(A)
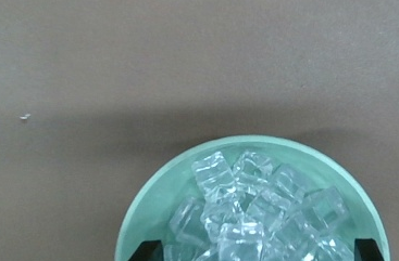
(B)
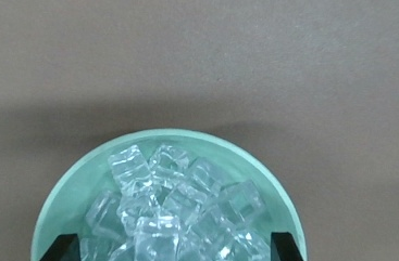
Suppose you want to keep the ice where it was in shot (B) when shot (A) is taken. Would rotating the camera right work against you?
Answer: no
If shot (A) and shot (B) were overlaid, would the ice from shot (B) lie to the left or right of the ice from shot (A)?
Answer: left
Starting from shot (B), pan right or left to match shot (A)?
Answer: left
